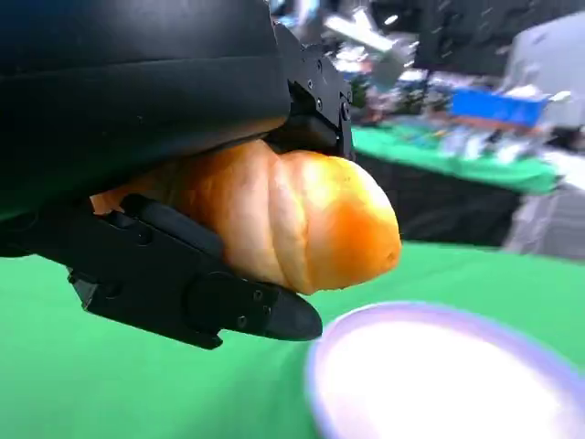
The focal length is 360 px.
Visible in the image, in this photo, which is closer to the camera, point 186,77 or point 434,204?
point 186,77

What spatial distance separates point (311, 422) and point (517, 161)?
3.537 ft

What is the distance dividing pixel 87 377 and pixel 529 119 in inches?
46.76

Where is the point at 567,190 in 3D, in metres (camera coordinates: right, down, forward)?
(0.809, -0.091, 1.068)

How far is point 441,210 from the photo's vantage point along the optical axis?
3.376ft

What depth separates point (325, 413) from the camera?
0.677 feet

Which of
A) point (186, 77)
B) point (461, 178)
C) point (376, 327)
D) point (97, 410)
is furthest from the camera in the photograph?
point (461, 178)

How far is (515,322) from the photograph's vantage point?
363mm

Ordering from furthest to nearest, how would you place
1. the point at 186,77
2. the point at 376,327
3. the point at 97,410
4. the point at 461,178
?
1. the point at 461,178
2. the point at 376,327
3. the point at 97,410
4. the point at 186,77

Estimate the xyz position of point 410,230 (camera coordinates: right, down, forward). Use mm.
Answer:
(332, 29, 1054)

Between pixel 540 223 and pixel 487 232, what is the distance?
17.8 centimetres

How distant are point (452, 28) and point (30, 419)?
108.69 inches

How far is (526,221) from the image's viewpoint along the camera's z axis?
103.4 cm

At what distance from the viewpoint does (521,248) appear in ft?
3.51

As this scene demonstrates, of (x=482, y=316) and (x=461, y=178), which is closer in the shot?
(x=482, y=316)

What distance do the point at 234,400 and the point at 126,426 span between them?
64mm

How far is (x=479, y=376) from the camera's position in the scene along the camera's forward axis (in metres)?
0.27

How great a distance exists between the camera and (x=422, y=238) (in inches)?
41.45

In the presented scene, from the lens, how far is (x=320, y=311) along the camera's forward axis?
0.34 metres

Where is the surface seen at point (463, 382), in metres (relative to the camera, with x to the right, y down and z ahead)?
(0.123, 0.120, 0.264)

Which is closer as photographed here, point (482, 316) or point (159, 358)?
point (159, 358)

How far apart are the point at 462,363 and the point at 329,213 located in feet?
0.79

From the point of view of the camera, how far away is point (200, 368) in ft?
0.84
